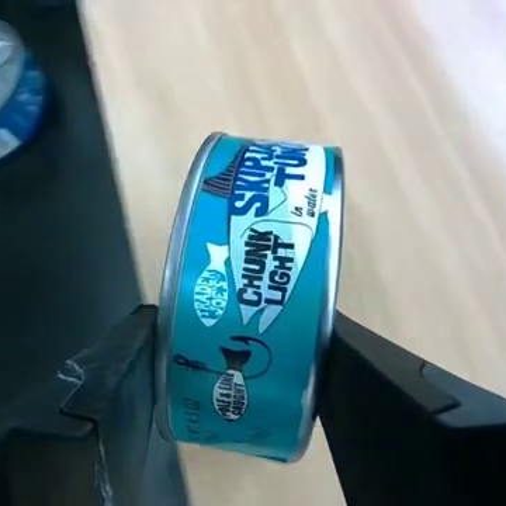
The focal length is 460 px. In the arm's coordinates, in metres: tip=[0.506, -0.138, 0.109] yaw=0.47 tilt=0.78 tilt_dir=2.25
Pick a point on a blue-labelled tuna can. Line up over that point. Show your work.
Blue-labelled tuna can: pixel (241, 294)
Spot straight below the gripper: (241, 327)
Offset right in the image ≈ 0.003 m
Offset up in the image ≈ 0.001 m
Image right, in the arm's axes = (cos(yaw), sin(yaw)) = (cos(0.47), sin(0.47)) = (0.892, 0.453)
Image up, in the arm's axes = (-sin(yaw), cos(yaw)) = (-0.453, 0.892)
Move = offset right × image right + offset up × image up = 0.003 × (0.892, 0.453) + 0.001 × (-0.453, 0.892) = (0.002, 0.002) m
Target = tip + move = (0.506, -0.138) + (0.002, 0.002) = (0.508, -0.136) m
Distance to move = √(0.002² + 0.002²) = 0.003 m
Lined up before the move (within 0.02 m)? 0.003 < 0.02, so yes
